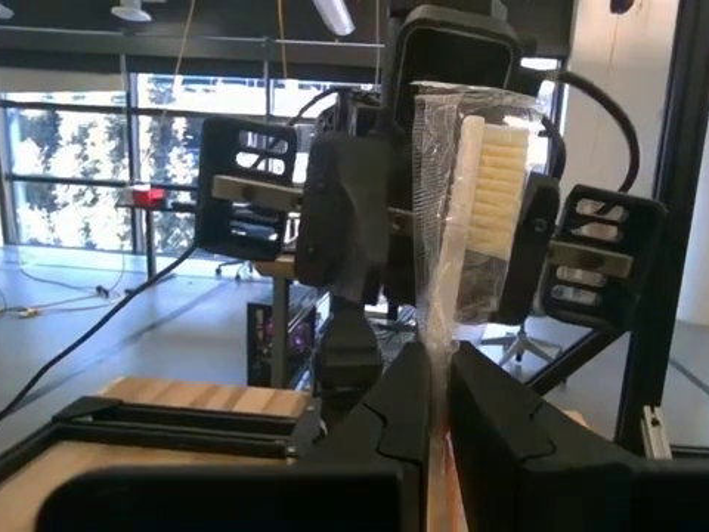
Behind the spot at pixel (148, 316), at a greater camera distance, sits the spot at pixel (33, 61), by 1.0 m.
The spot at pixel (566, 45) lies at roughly 3.7 m from the camera.
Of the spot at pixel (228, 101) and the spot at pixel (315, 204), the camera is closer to the spot at pixel (315, 204).
